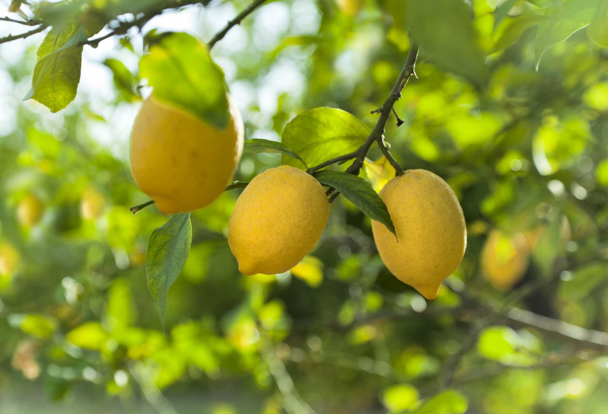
1. I'm curious how wide the ripe lemon near (421, 230) is.
1: 4.2 centimetres
2: 8.7 centimetres
3: 6.1 centimetres
4: 12.5 centimetres
3
2. Among the ripe lemon near (421, 230) and the cluster of lemon near (289, 200), which one is larger lengthwise?
1: the ripe lemon
2: the cluster of lemon
2
3. The leaf near (166, 257) is how far from the camera?
1: 101.6 centimetres
2: 41.6 centimetres
3: 65.0 centimetres
4: 158.8 centimetres
2
